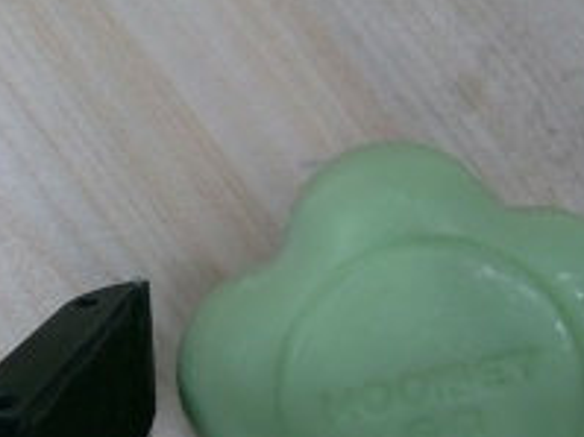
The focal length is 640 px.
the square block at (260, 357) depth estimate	Not in frame
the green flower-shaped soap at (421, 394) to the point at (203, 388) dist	28 mm
